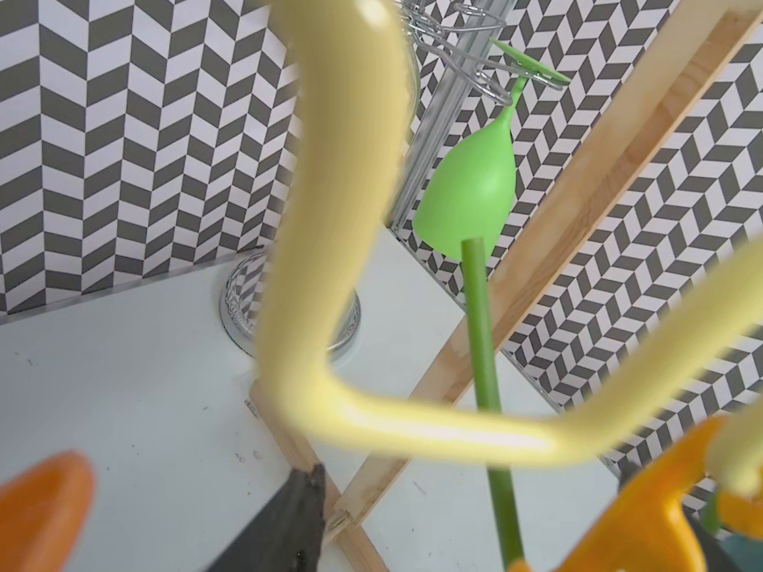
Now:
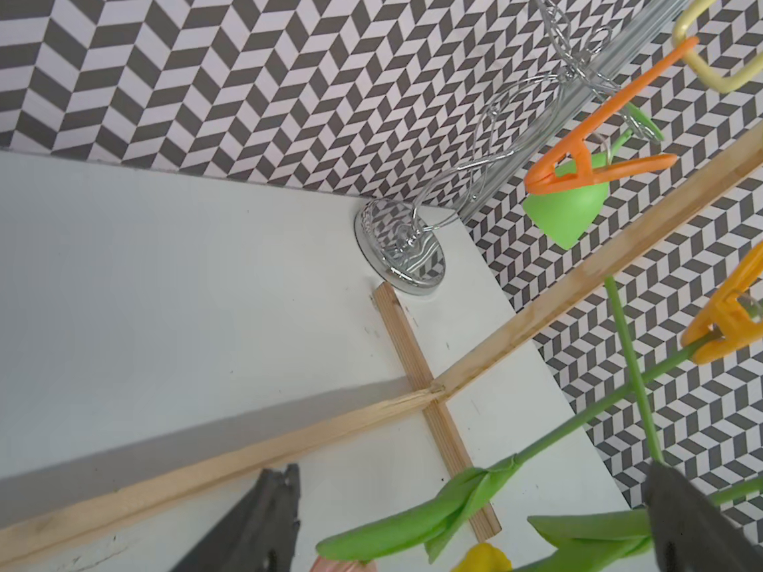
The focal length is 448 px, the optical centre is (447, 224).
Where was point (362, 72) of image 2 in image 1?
[125, 120]
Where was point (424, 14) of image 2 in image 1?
[173, 10]
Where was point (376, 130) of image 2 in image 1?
[206, 177]
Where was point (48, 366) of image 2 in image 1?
out of view
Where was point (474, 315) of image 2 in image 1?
[418, 350]
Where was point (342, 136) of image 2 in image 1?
[157, 203]
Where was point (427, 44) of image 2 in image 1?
[209, 48]
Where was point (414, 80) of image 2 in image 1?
[222, 100]
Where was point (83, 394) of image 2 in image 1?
out of view
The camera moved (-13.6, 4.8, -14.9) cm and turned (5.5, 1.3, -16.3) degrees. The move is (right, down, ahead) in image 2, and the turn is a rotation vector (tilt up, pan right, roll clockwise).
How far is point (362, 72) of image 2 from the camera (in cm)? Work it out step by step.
In image 1: (125, 120)
Lens distortion: small, but non-square pixels can throw off triangulation
Depth by eye: about 49.4 cm
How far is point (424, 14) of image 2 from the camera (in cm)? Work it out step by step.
In image 1: (173, 10)
Lens distortion: small, but non-square pixels can throw off triangulation
Depth by eye: about 47.7 cm
